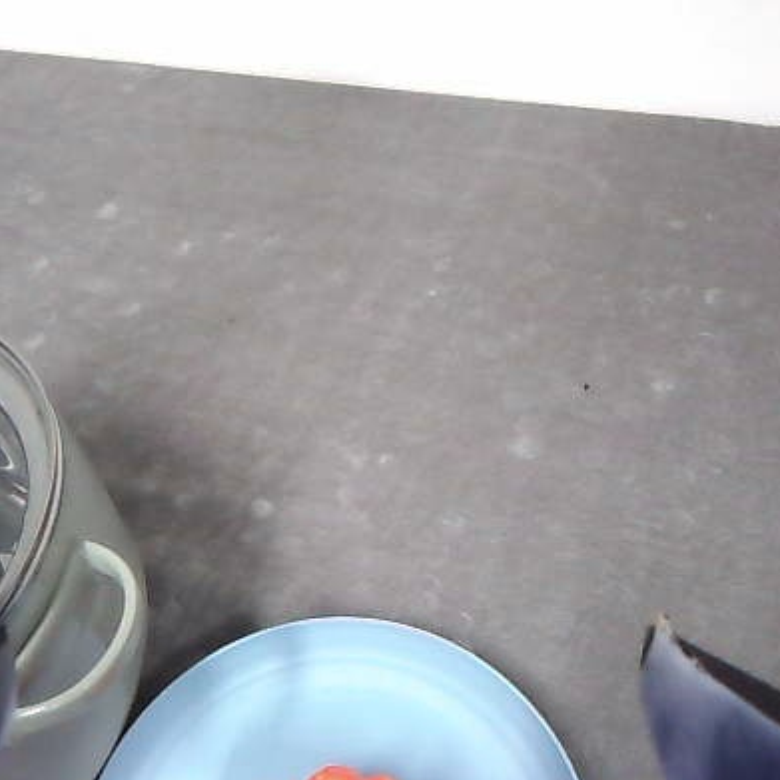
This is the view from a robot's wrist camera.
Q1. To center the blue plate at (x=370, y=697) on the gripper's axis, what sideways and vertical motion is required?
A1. Right: 18 millimeters and down: 164 millimeters.

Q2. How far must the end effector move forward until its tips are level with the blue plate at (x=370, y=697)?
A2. 222 millimeters.

